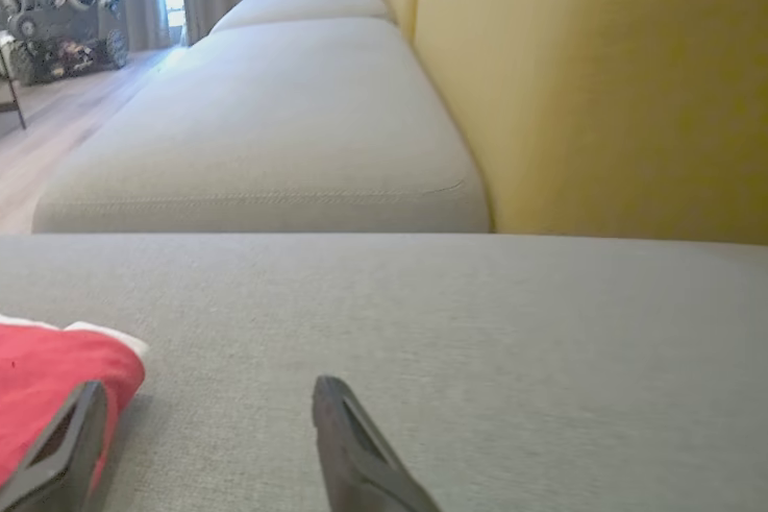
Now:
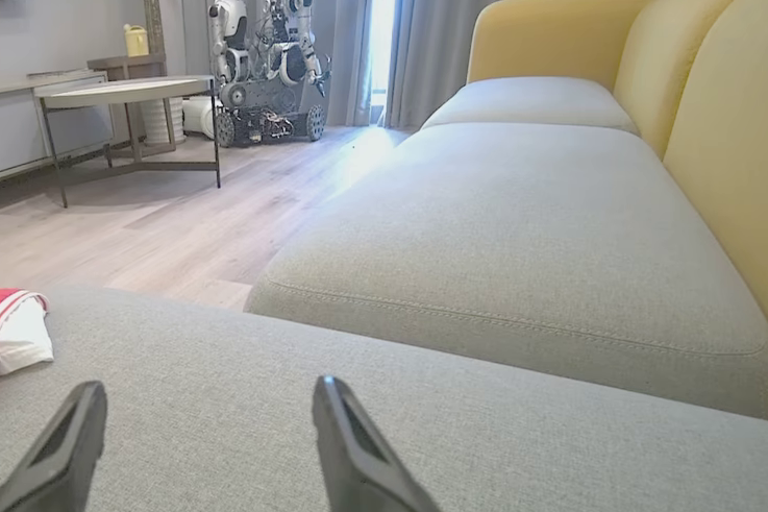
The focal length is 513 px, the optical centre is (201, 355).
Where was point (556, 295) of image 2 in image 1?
[296, 167]
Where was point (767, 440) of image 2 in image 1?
[432, 244]
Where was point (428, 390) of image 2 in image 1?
[161, 263]
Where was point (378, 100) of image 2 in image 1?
[177, 19]
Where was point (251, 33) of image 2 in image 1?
out of view
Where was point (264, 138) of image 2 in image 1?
[67, 70]
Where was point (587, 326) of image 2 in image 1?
[322, 190]
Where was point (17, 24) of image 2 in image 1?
out of view
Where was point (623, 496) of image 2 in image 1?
[302, 309]
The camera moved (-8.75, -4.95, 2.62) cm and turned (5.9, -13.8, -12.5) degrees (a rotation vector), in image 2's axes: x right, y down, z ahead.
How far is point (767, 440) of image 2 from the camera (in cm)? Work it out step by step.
Same point in image 1: (432, 244)
Lens distortion: too large to triangulate
Depth by eye: about 30.1 cm
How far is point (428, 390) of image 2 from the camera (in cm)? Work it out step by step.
Same point in image 1: (161, 263)
Lens distortion: small
Without the rotation = (161, 263) rotated by (-5.9, 13.8, 12.5) degrees = (300, 323)
Parallax in x = 300 - 428 = -128 px
Pixels from centre = 300 - 201 = 99 px
Depth = (focal length * move right - pixels from centre * move ahead) / parallax = (513 * (-8.75) - 99 * 2.62) / (-128) = (-4488.75 - 259.38) / (-128) = -4748.13 / (-128) = 37.1 cm
